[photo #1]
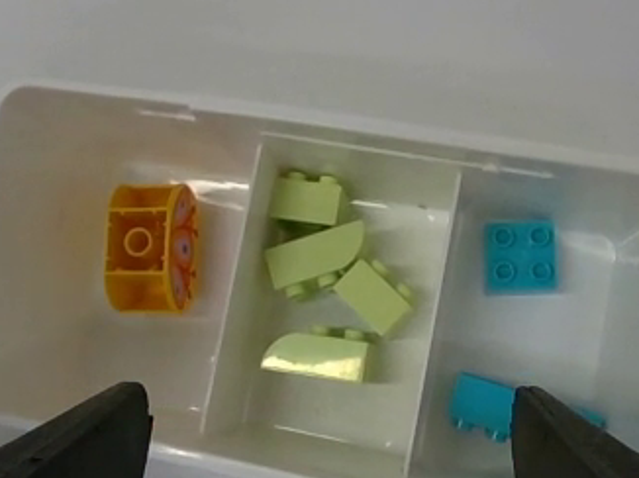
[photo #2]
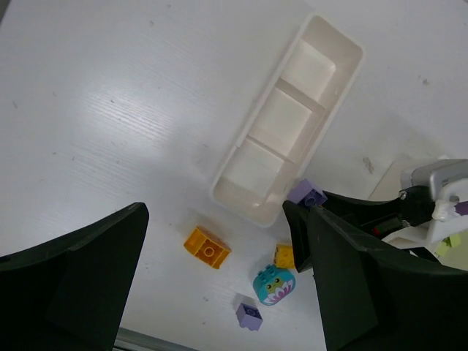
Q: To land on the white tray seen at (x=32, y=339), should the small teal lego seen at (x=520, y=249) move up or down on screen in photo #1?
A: Down
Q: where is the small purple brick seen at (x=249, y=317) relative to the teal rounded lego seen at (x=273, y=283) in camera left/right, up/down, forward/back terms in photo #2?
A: 3.6 centimeters to the left, then 5.2 centimeters down, then 0.1 centimeters forward
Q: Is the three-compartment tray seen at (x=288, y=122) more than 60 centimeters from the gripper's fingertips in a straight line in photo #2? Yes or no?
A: No
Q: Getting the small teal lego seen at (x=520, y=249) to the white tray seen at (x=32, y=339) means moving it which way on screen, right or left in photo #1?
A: Left
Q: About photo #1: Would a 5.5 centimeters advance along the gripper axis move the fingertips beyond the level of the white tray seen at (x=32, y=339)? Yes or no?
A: No
